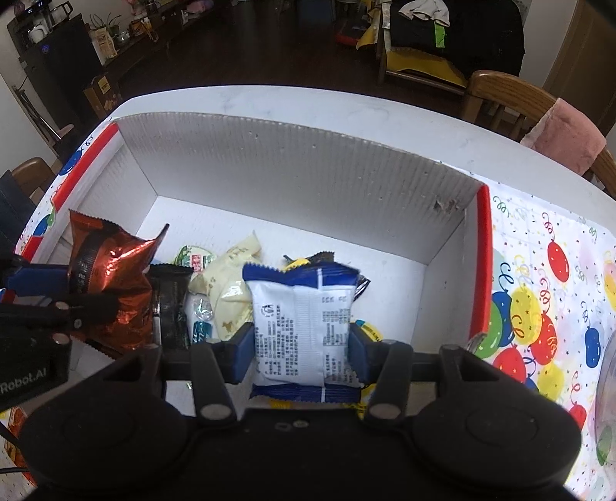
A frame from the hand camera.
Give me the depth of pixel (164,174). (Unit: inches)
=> 9.3
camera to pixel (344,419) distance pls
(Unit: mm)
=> 55
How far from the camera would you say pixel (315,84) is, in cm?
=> 153.9
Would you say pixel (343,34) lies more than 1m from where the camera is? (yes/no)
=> Yes.
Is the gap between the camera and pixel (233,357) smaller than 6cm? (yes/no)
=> No.
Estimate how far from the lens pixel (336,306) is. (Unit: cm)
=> 13.3
